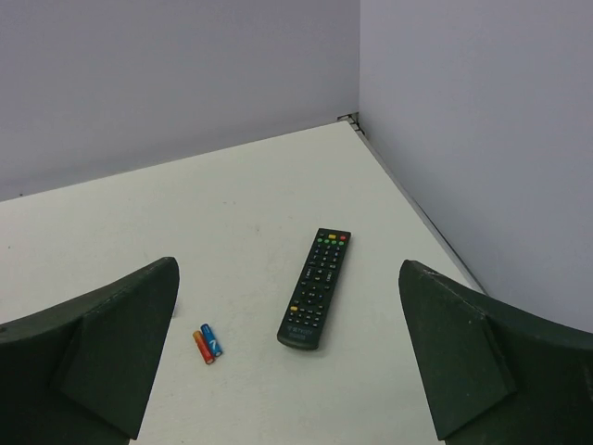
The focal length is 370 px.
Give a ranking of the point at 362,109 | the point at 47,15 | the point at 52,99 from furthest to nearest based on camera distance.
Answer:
the point at 362,109 → the point at 52,99 → the point at 47,15

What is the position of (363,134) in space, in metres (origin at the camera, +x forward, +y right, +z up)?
(0.768, 0.145, 0.182)

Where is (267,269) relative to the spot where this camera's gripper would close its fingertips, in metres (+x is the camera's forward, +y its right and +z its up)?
(0.340, -0.034, -0.045)

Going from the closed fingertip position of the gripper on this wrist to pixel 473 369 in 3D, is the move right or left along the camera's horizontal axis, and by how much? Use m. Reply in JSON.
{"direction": "right", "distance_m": 0.047}

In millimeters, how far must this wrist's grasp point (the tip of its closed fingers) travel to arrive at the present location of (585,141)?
277

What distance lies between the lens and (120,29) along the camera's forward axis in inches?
22.55

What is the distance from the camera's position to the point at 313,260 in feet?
1.542

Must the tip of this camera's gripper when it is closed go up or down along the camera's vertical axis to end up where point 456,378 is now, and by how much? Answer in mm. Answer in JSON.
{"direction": "down", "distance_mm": 24}

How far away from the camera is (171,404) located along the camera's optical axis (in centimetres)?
37.4

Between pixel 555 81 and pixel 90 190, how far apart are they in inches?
27.32

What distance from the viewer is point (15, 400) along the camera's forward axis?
2.47 inches

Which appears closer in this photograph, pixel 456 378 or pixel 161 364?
pixel 456 378

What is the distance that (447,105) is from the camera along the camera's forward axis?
0.449m

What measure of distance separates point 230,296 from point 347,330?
0.154 metres

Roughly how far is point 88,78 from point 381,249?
55.5 cm

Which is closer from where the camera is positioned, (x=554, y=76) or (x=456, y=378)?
(x=456, y=378)

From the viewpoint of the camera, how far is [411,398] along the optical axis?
35.3 cm

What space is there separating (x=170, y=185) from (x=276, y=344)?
0.368 meters

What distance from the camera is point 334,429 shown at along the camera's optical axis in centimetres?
34.1

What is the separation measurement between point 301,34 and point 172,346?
1.807 feet

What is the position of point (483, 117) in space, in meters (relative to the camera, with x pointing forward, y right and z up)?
(0.390, 0.203, 0.112)

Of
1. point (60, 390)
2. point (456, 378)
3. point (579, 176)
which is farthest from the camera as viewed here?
point (579, 176)

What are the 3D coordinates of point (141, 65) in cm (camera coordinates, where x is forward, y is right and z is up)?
(61.8, -26.2, 26.6)

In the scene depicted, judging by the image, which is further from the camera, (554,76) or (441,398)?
(554,76)

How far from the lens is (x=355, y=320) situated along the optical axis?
0.421m

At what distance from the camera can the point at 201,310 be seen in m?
0.454

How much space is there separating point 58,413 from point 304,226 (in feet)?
1.540
